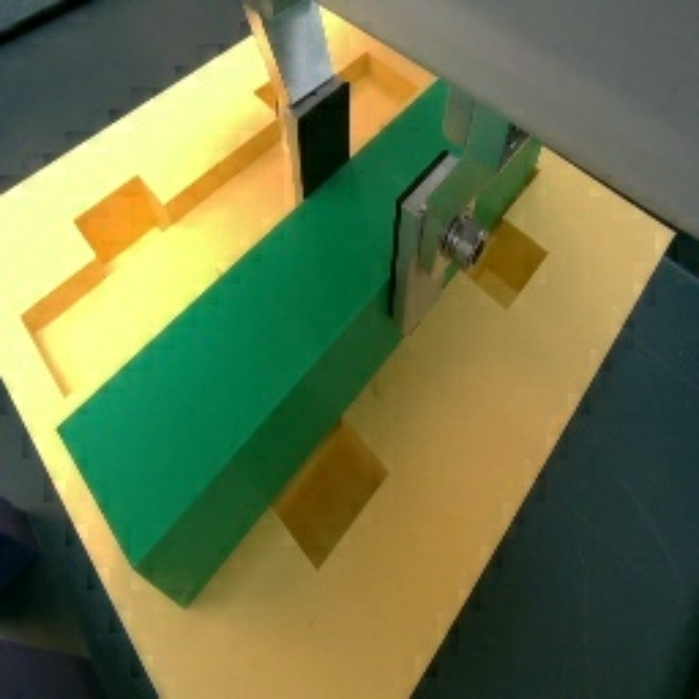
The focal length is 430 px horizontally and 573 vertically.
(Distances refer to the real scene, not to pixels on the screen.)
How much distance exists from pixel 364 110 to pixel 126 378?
182mm

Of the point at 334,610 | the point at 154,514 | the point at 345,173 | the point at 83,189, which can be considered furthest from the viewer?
the point at 83,189

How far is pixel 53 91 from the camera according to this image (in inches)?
12.68

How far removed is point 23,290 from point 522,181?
21.5 cm

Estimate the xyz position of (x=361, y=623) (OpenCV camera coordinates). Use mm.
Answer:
(6, 58, 119)

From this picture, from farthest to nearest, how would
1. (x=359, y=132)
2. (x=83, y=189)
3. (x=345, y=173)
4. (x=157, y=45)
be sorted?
(x=157, y=45) > (x=359, y=132) > (x=83, y=189) > (x=345, y=173)

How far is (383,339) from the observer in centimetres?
14.3

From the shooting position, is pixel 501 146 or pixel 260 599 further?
pixel 260 599

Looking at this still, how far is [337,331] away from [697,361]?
0.21 metres

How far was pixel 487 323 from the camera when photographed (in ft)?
0.54

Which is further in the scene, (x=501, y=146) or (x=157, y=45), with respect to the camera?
(x=157, y=45)

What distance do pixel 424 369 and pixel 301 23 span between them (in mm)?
93

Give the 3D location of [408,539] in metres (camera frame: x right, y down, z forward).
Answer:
(0.020, 0.043, 0.129)

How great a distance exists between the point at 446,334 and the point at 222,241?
10.5 cm

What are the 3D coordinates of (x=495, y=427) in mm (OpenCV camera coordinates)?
(52, 20, 145)

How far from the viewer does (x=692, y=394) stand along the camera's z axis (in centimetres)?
21.1

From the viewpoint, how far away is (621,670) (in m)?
0.16

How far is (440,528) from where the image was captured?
13.1cm

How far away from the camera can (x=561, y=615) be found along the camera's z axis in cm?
17.0

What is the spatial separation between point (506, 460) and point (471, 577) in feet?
0.10

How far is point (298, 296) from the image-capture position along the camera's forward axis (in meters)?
0.12

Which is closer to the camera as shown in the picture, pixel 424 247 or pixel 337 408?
pixel 424 247

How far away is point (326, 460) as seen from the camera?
0.16 meters
